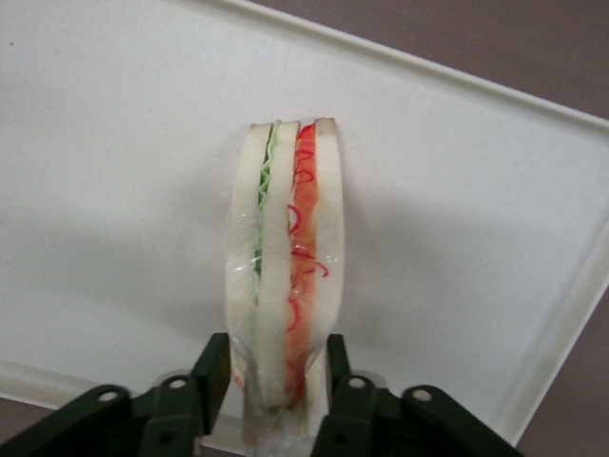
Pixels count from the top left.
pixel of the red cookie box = not in view
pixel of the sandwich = (285, 258)
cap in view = no
